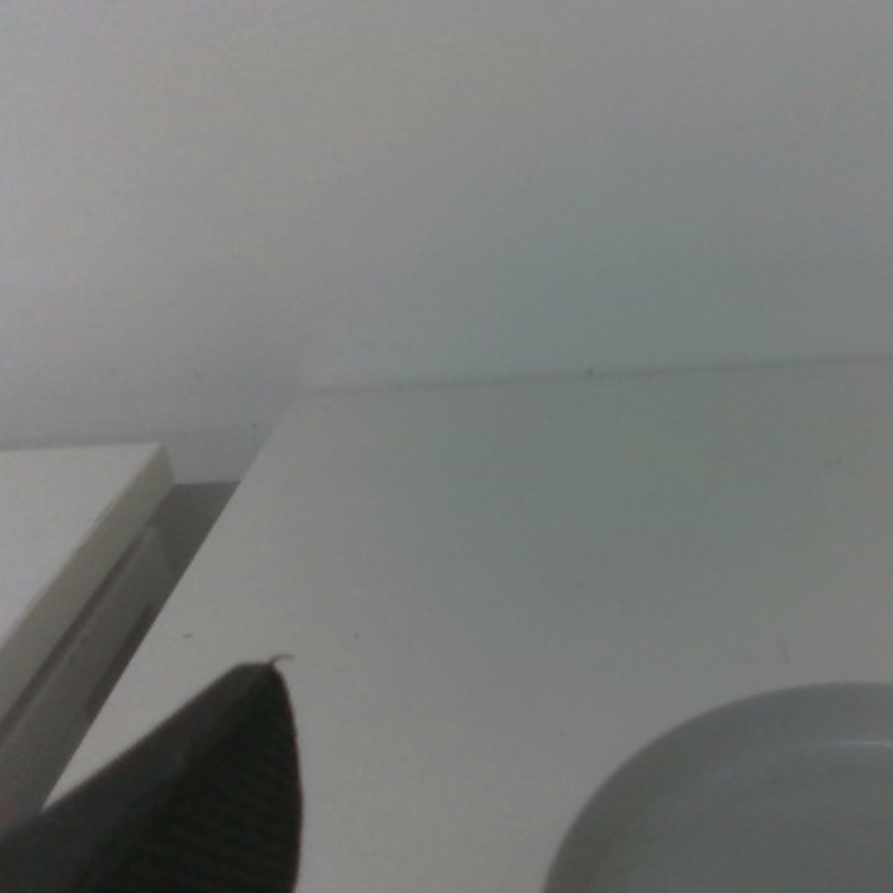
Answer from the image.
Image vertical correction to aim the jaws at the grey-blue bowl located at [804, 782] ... Down.
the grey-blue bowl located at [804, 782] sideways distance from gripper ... 59 millimetres to the right.
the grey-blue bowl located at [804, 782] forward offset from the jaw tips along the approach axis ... 188 millimetres.
